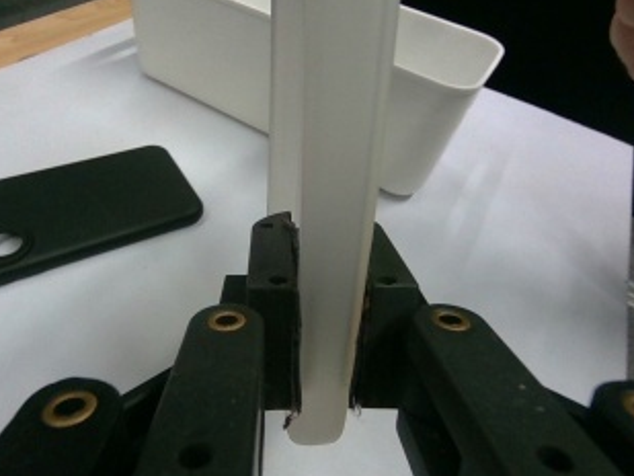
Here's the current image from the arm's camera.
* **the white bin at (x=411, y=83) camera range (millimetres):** 270
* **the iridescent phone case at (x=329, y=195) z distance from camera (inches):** 2.6
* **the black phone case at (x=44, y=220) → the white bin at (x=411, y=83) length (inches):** 9.0
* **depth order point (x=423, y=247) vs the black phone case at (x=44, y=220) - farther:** point (x=423, y=247)
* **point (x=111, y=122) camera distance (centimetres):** 32.8
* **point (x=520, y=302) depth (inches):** 11.4
